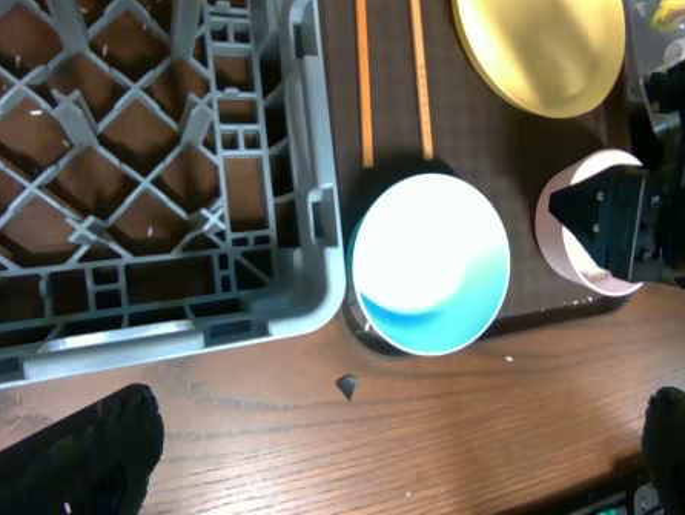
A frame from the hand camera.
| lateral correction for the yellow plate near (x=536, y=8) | Right |
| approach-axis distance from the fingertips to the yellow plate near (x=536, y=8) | 406 millimeters |
